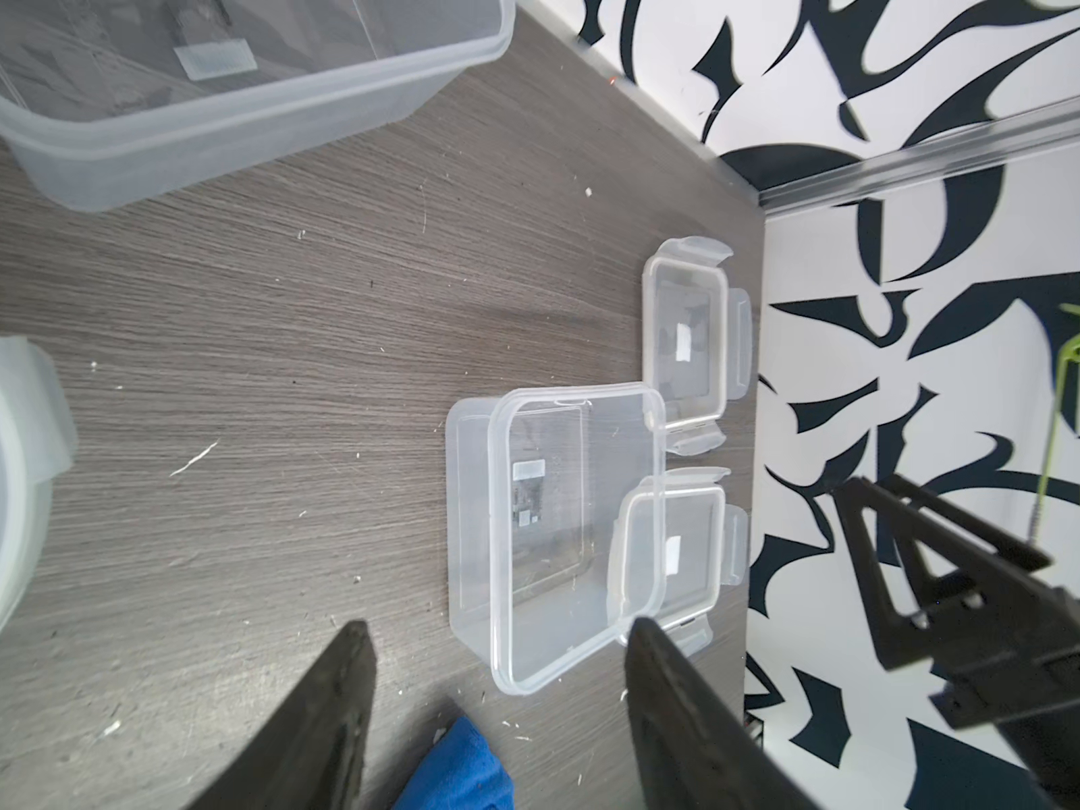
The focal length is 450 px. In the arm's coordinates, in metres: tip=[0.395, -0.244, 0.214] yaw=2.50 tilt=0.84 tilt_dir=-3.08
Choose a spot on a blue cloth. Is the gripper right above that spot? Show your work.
Blue cloth: pixel (460, 780)
Going straight down, the gripper lands at: (258, 501)
Error right in the picture ≈ 0.110 m
Error up in the picture ≈ -0.174 m
Picture right, in the arm's axes = (cos(yaw), sin(yaw)) = (cos(2.50), sin(2.50)) = (-0.801, 0.598)
Picture up, in the arm's axes = (-sin(yaw), cos(yaw)) = (-0.598, -0.801)
Move = error right · picture right + error up · picture up = 0.110 · (-0.801, 0.598) + (-0.174) · (-0.598, -0.801) = (0.016, 0.205) m
Target = tip + move = (0.395, -0.244) + (0.016, 0.205) = (0.411, -0.039) m
Distance to move = √(0.016² + 0.205²) = 0.206 m
Lined up (within 0.02 m)? 0.206 ≥ 0.02, so no
